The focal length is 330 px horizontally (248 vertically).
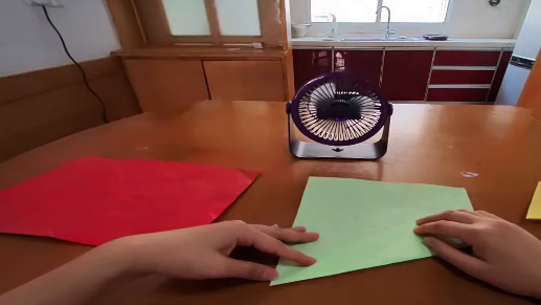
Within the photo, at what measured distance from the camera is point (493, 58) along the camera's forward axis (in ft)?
9.532

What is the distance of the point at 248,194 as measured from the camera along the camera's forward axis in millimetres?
448

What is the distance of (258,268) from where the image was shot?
0.942 feet

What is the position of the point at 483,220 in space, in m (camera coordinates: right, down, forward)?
(0.197, 0.084, 0.274)

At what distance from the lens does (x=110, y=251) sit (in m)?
0.261

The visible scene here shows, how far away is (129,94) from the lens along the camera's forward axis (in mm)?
2006

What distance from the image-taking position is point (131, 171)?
54.3cm

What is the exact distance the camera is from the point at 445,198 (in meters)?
0.392

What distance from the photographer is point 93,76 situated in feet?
5.537

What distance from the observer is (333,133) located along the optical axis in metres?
0.525

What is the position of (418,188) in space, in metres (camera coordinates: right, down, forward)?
(0.201, 0.066, 0.418)

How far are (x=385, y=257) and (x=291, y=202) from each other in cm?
15.1

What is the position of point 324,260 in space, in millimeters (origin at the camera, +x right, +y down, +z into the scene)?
(54, 140, 312)
